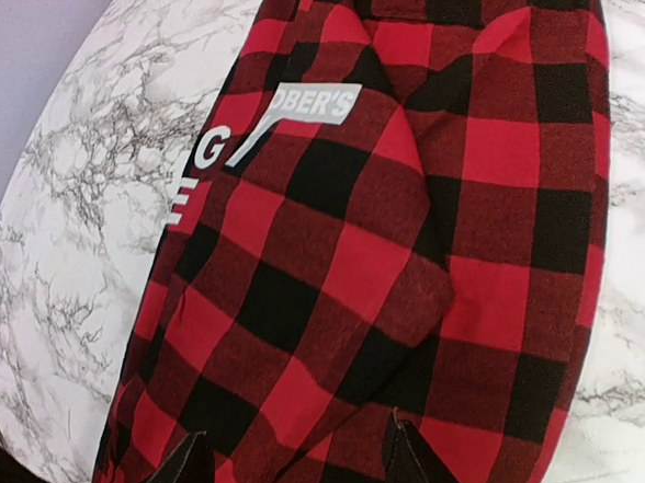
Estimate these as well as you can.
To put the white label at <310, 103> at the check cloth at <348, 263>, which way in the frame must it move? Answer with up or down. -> Down.
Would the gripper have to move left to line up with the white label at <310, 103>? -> Nope.
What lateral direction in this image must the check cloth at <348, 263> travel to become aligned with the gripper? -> Left.
